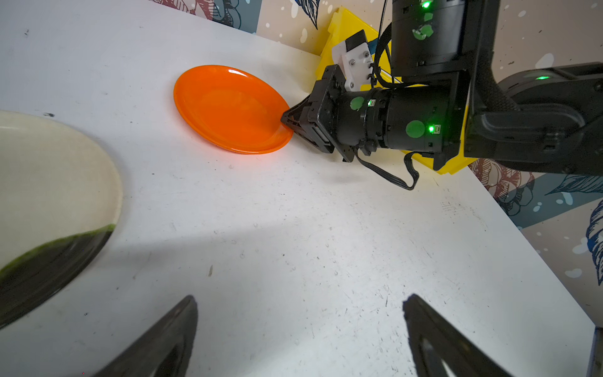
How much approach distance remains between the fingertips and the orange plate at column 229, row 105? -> 24 cm.
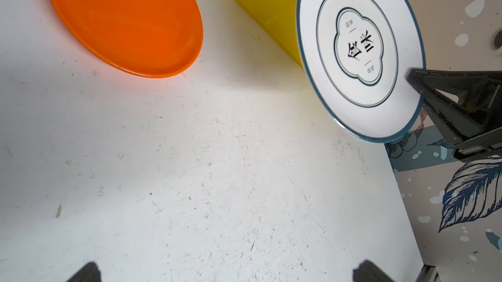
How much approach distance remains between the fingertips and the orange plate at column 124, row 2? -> 22 cm.
